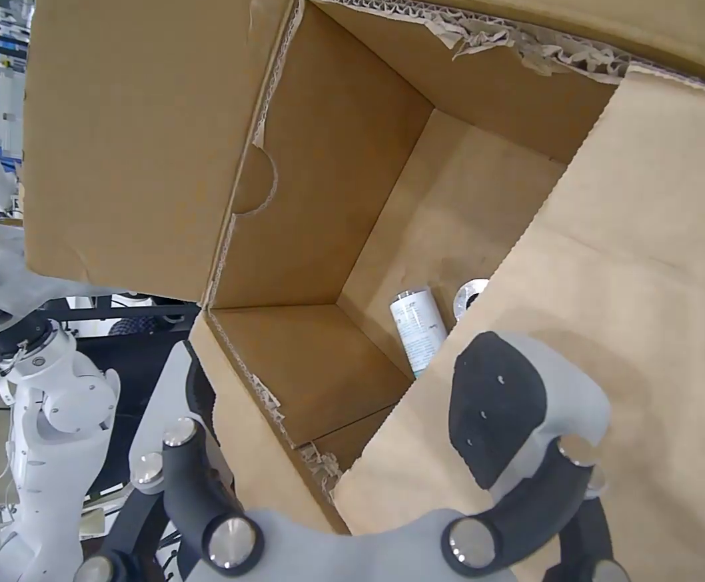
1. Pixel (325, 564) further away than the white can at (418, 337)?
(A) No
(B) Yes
(A)
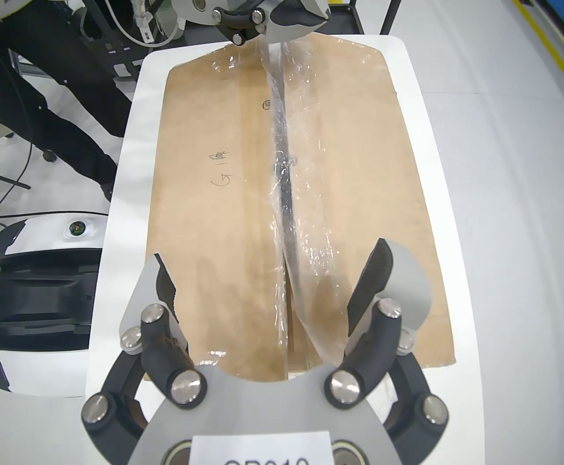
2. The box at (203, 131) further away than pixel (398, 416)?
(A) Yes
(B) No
(A)
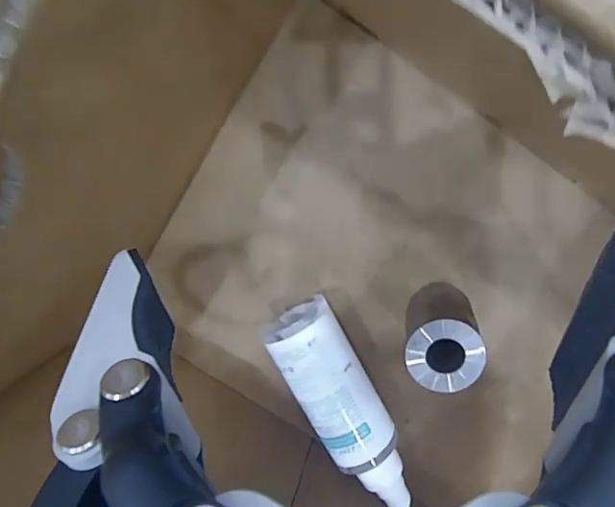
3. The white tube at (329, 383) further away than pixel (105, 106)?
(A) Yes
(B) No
(A)
